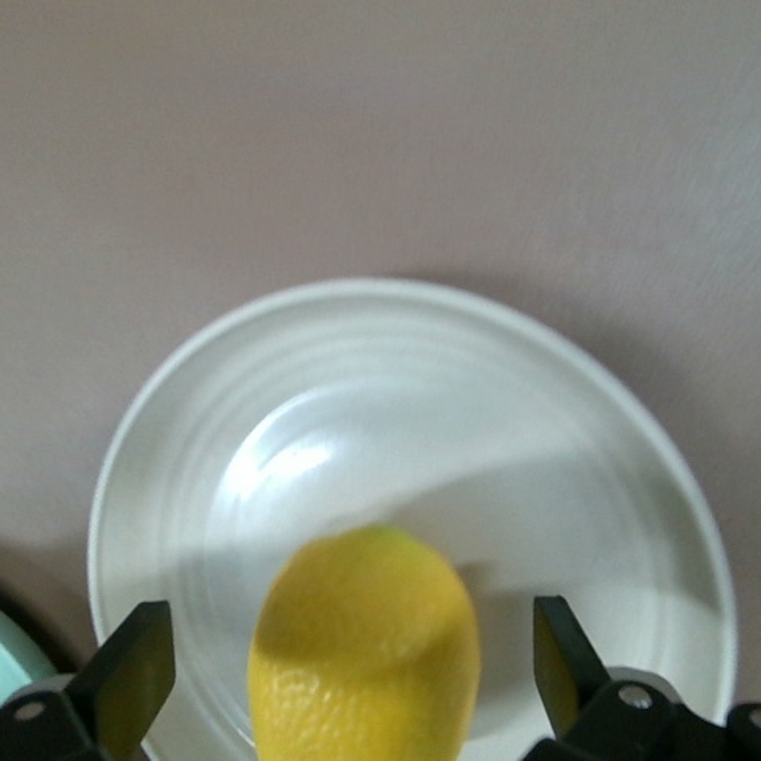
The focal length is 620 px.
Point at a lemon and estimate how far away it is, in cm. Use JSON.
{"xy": [365, 649], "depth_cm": 15.3}
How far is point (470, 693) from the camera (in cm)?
16.7
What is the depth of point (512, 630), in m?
0.193
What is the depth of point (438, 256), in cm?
19.3
